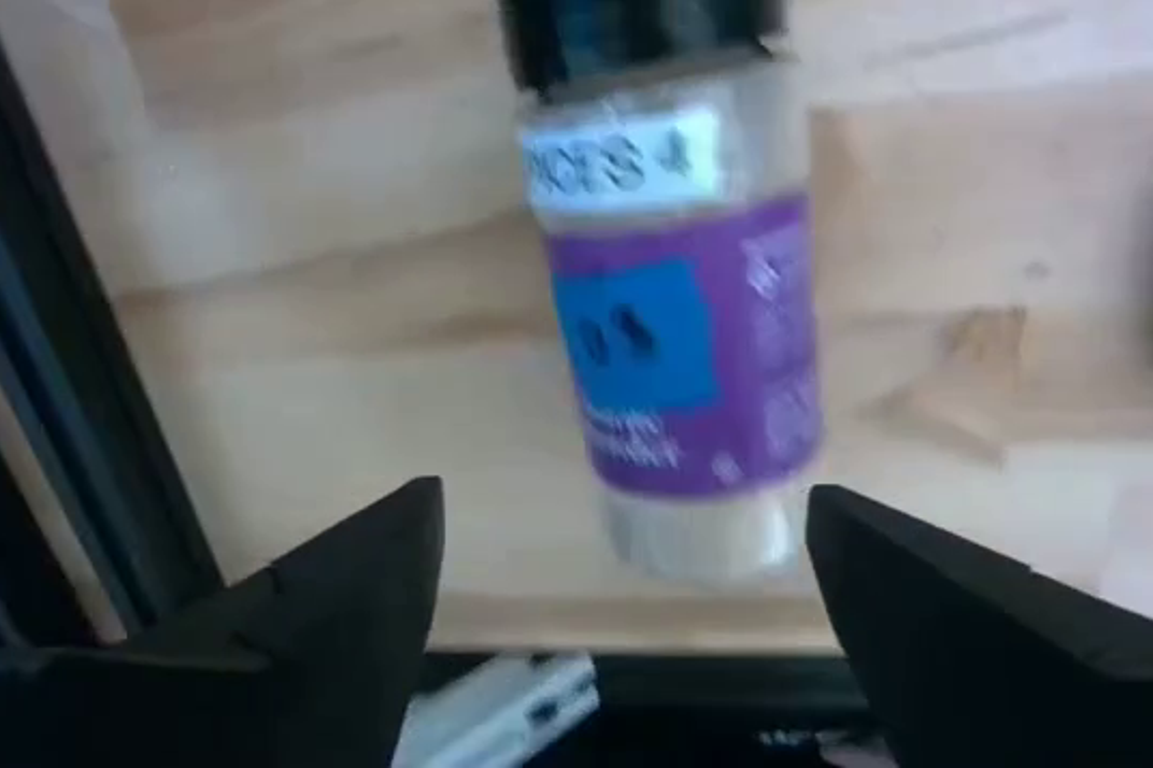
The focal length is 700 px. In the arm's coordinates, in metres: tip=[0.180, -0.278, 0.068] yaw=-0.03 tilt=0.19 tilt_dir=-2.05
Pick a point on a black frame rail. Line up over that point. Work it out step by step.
Black frame rail: pixel (80, 424)
Going straight down, the gripper lands at: (628, 460)
Offset right in the picture ≈ -0.134 m
Offset up in the picture ≈ -0.021 m, after correcting for the viewing angle (in raw pixels, the point is above the landing spot)
Picture right, in the arm's axes = (cos(yaw), sin(yaw)) = (cos(-0.03), sin(-0.03)) = (1.000, -0.030)
Picture up, in the arm's axes = (-sin(yaw), cos(yaw)) = (0.030, 1.000)
Move = offset right × picture right + offset up × picture up = -0.134 × (1.000, -0.030) + (-0.021) × (0.030, 1.000) = (-0.135, -0.017) m
Goal = tip + move = (0.180, -0.278) + (-0.135, -0.017) = (0.045, -0.295) m
Distance to move = √((-0.135)² + (-0.017)²) = 0.136 m
Lined up before moving (within 0.02 m)? 0.136 ≥ 0.02, so no
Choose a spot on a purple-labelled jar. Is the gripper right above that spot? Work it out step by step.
Purple-labelled jar: pixel (676, 349)
Going straight down, the gripper lands at: (628, 460)
Offset right in the picture ≈ 0.006 m
Offset up in the picture ≈ 0.021 m
Picture right, in the arm's axes = (cos(yaw), sin(yaw)) = (cos(-0.03), sin(-0.03)) = (1.000, -0.030)
Picture up, in the arm's axes = (-sin(yaw), cos(yaw)) = (0.030, 1.000)
Move = offset right × picture right + offset up × picture up = 0.006 × (1.000, -0.030) + 0.021 × (0.030, 1.000) = (0.007, 0.021) m
Goal = tip + move = (0.180, -0.278) + (0.007, 0.021) = (0.187, -0.257) m
Distance to move = √(0.007² + 0.021²) = 0.022 m
Lined up (within 0.02 m)? 0.022 ≥ 0.02, so no
